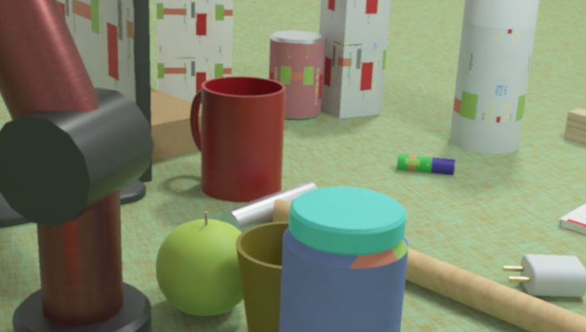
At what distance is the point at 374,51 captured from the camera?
1105mm

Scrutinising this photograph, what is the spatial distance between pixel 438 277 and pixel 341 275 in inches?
9.33

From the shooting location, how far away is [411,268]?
655 mm

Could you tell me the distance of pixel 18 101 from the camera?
0.48 meters

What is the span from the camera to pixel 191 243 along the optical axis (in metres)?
0.58

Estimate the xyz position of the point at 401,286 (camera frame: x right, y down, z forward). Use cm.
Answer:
(6.0, 6.6, 44.5)

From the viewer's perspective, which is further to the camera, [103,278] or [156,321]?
[156,321]

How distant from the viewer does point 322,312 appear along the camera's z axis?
1.415ft

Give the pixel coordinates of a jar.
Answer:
[343, 272]

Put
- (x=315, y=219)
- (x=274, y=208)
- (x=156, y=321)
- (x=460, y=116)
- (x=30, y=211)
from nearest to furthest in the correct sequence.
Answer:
(x=315, y=219), (x=30, y=211), (x=156, y=321), (x=274, y=208), (x=460, y=116)

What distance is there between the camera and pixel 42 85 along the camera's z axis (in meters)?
0.47

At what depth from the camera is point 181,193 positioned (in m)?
0.83

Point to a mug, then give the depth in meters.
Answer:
(239,137), 0.793 meters

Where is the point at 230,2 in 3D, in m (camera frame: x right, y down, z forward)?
(-0.081, -0.215, 1.063)

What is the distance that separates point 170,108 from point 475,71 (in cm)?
37.0

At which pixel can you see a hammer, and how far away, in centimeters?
(450,281), 63.2 centimeters

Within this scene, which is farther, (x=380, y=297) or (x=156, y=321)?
(x=156, y=321)

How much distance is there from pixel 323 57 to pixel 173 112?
0.898 feet

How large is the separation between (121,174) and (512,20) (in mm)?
600

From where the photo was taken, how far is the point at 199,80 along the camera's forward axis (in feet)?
3.58

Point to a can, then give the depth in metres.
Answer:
(299, 71), 1.073 metres
